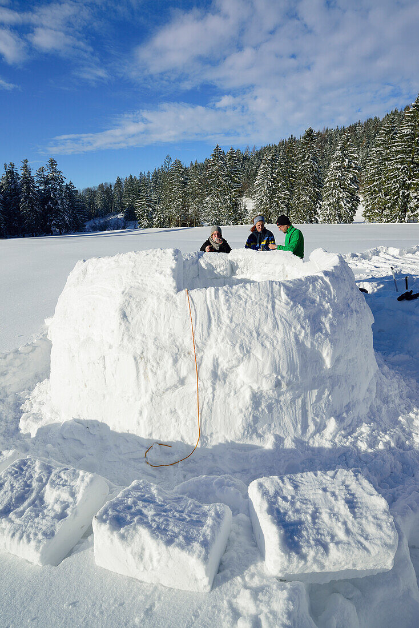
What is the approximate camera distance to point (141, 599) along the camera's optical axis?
172 cm

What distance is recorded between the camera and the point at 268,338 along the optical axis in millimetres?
3076

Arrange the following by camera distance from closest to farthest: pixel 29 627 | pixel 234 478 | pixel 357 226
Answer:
pixel 29 627 → pixel 234 478 → pixel 357 226

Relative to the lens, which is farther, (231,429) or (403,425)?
(403,425)

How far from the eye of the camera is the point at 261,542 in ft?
6.47

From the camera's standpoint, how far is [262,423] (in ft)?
10.2

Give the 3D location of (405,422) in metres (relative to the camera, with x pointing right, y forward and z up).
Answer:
(2.34, 3.79, -1.30)

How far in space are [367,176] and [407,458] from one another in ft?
113

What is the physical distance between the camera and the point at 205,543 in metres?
1.78

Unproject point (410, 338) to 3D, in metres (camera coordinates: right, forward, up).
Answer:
(3.71, 5.83, -0.46)

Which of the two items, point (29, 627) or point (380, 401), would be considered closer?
point (29, 627)

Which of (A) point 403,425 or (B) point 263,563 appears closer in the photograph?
(B) point 263,563

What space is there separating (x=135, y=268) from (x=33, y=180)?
36.6 m

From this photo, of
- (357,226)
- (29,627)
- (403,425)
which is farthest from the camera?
(357,226)

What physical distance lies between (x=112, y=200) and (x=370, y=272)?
234ft

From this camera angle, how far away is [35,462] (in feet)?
8.05

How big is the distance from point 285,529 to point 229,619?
0.53 metres

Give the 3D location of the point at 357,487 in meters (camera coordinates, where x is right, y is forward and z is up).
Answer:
(1.04, 2.21, -1.21)

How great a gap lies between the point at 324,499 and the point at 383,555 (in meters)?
0.40

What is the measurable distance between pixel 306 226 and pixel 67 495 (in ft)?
85.5

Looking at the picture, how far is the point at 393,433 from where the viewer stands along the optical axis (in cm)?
354

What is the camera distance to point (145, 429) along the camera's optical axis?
3.17m

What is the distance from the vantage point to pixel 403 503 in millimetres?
2666
